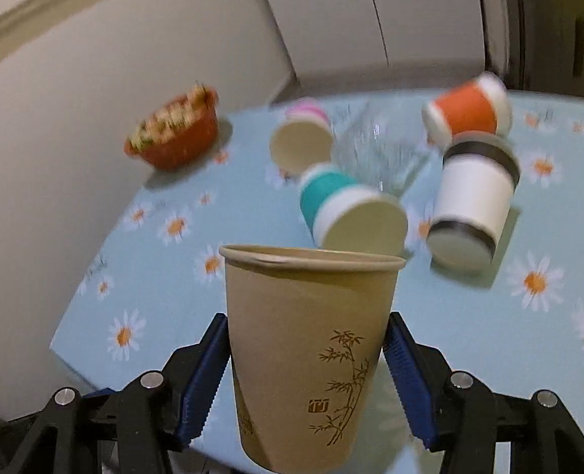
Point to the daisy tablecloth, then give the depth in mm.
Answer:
[538, 338], 165 mm

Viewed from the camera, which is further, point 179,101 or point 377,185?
point 179,101

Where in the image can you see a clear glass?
[375,144]

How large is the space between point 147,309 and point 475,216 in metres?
0.327

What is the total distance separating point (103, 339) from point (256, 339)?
0.316 m

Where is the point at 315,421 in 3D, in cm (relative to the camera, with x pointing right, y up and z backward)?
(0.7, -6.2, -9.2)

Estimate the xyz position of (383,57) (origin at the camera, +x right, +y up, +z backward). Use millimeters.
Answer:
(451, 910, -1341)

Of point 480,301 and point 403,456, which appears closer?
point 403,456

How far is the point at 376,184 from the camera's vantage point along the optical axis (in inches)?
11.27

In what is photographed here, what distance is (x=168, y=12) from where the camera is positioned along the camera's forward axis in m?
0.782

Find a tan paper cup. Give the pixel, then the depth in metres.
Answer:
(309, 353), 0.088 metres

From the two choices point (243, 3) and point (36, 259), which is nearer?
point (36, 259)

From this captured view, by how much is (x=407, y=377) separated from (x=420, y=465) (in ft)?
0.426

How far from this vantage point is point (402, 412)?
17.5 cm

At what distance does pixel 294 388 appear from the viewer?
90mm

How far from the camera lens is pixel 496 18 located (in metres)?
0.869

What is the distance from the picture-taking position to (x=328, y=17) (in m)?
1.244

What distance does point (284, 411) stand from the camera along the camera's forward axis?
0.092 m

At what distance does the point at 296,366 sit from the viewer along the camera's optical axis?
0.291 feet

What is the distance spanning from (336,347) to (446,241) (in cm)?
15.3
